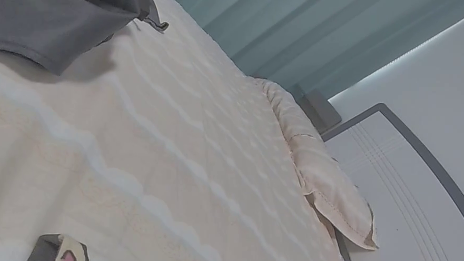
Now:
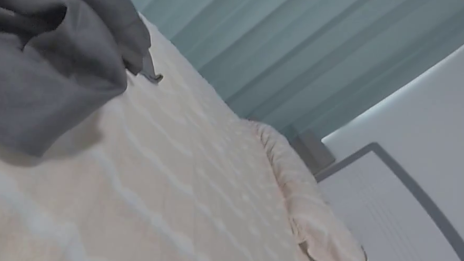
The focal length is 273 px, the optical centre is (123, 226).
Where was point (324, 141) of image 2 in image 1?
[330, 101]
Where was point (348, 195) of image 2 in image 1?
[354, 154]
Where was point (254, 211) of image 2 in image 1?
[262, 158]
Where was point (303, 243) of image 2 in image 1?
[310, 196]
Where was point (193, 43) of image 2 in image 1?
[195, 1]
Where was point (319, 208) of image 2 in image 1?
[326, 162]
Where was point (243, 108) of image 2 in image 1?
[247, 66]
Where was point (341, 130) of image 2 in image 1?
[347, 91]
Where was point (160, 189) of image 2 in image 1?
[172, 121]
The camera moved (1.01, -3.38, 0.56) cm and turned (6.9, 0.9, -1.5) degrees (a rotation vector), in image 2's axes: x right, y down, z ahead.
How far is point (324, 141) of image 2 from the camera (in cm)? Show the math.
In image 1: (330, 101)
Lens distortion: too large to triangulate
Depth ~ 123.2 cm
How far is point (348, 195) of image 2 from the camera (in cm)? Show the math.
In image 1: (354, 154)
Lens distortion: too large to triangulate
Depth ~ 90.7 cm
